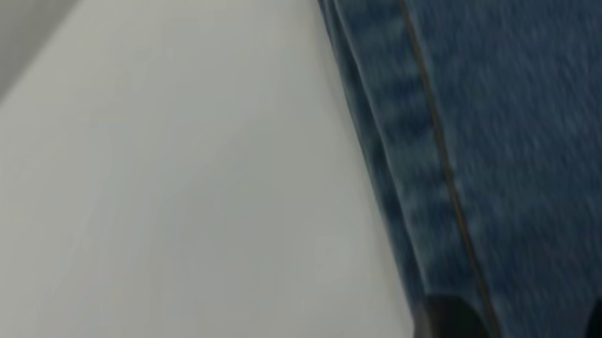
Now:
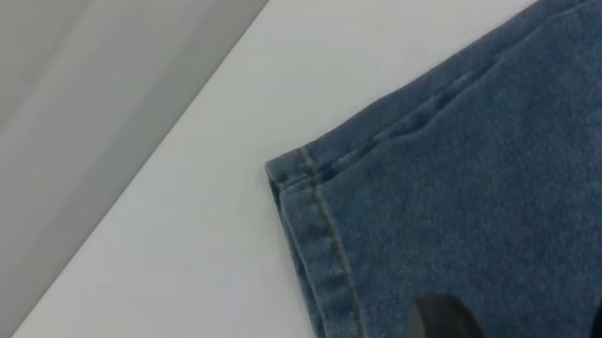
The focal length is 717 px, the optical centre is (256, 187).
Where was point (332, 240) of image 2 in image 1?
[405, 22]
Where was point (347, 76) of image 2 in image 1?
out of view
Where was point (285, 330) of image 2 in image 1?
[325, 161]
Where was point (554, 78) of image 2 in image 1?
out of view
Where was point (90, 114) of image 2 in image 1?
out of view
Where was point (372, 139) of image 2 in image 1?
out of view
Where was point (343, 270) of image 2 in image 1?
[420, 68]
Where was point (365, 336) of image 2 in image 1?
[452, 164]
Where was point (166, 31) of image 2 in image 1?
out of view
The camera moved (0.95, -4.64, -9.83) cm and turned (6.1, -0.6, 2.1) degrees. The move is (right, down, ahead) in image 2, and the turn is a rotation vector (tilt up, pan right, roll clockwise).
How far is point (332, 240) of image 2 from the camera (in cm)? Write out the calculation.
In image 1: (405, 22)
Lens distortion: small
Corrected for the turn = (405, 22) rotated by (-6.1, 0.6, -2.1) degrees = (405, 95)
Shift in y = 95 - 240 = -145 px
Pixels from centre = 95 - 187 = -92 px
Depth = (focal length × move down - pixels from centre × move ahead) / shift = (717 × (-4.64) - (-92) × (-9.83)) / (-145) = (-3326.88 - 904.36) / (-145) = -4231.24 / (-145) = 29.2 cm
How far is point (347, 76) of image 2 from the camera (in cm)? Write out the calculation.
In image 1: out of view, so can't triangulate
Depth ≈ 31.7 cm
